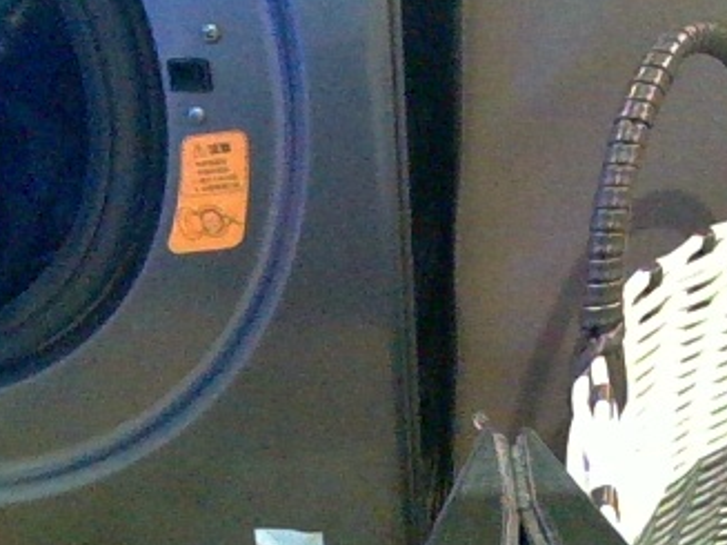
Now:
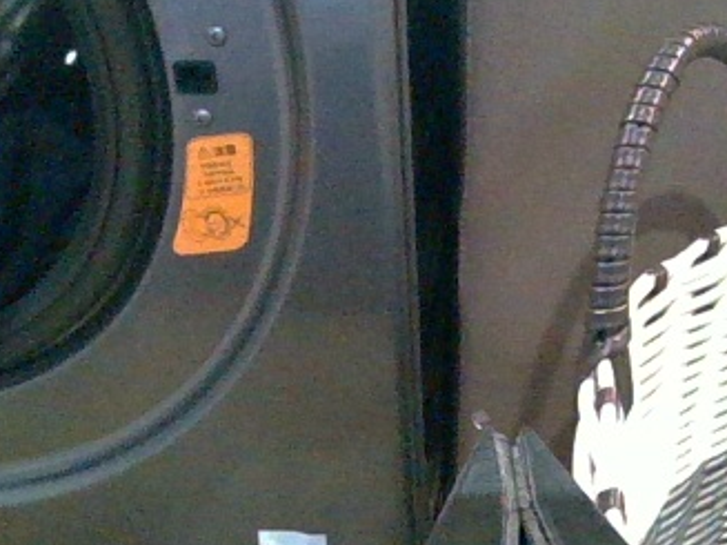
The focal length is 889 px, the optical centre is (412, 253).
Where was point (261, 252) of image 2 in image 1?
[256, 250]
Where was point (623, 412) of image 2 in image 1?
[617, 409]
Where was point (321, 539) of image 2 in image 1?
[318, 537]
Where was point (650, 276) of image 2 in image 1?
[644, 273]
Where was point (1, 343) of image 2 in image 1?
out of view
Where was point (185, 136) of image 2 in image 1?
[179, 134]
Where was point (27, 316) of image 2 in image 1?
[23, 315]
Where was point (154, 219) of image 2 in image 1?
[149, 217]
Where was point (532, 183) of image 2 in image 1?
[528, 181]
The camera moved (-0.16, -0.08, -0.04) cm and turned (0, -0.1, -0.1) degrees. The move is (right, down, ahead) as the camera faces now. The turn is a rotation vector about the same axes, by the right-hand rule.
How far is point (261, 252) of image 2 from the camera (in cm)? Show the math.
In image 1: (256, 250)
Lens distortion: small
With the camera's turn undone = (256, 250) rotated by (0, 0.1, 0.1) degrees = (258, 250)
Shift in x = 258 − 261 = -3 px, too small to triangulate
Depth by eye ≈ 43.0 cm
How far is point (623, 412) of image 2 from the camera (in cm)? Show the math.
In image 1: (617, 409)
Lens distortion: small
With the camera's turn undone = (617, 409) rotated by (0, 0.1, 0.1) degrees = (618, 409)
Shift in x = 618 − 623 = -5 px, too small to triangulate
Depth by eye ≈ 28.4 cm
